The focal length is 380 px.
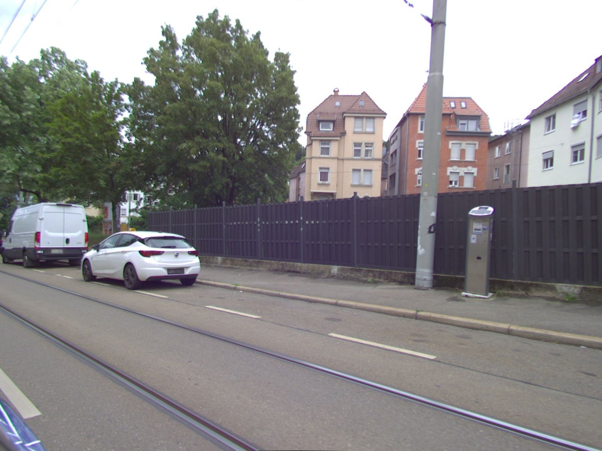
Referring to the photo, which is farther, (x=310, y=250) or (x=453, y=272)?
(x=310, y=250)

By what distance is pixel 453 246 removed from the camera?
825cm

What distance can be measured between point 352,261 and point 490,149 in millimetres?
50493

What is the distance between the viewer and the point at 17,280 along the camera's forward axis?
11488 millimetres

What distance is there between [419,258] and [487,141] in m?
40.4

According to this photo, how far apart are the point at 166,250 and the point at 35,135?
27472mm

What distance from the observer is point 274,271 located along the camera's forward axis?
11665 mm

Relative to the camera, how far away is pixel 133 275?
29.8ft

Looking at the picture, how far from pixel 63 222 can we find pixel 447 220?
1491 centimetres

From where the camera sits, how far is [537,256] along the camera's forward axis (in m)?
7.25

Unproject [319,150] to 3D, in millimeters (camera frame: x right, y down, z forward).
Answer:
(2132, -8421, 43602)

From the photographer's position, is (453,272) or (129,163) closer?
(453,272)

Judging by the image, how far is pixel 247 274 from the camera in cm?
1171

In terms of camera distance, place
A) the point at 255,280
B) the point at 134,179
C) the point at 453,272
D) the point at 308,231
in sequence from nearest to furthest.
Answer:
the point at 453,272 → the point at 255,280 → the point at 308,231 → the point at 134,179

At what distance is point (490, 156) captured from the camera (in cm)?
5223

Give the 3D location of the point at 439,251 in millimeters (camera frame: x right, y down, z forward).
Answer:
(3084, 577, 8363)

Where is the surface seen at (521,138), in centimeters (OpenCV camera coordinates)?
(2571, -981, 4385)

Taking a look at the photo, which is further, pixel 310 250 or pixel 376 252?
pixel 310 250

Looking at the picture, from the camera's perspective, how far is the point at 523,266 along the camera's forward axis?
7.36m

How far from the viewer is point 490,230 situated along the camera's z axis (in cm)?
722

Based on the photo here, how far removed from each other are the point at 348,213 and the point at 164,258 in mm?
4832

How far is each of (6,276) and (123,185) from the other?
41.7 feet

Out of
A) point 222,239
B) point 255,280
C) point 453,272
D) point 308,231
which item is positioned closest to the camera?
point 453,272
